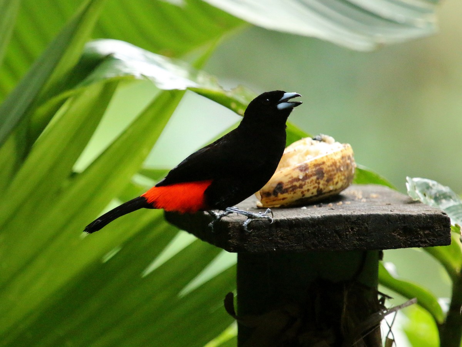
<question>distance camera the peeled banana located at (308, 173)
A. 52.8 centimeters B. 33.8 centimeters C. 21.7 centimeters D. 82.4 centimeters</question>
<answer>A.</answer>
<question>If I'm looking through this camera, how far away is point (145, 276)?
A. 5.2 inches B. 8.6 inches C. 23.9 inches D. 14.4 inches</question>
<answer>C.</answer>
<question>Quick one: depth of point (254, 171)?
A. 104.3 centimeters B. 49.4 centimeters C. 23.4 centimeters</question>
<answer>B.</answer>
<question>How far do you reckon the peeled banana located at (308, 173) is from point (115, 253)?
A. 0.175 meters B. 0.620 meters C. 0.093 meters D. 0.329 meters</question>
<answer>A.</answer>
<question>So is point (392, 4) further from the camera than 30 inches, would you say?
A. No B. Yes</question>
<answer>A.</answer>
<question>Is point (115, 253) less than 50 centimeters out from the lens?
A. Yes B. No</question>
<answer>B.</answer>
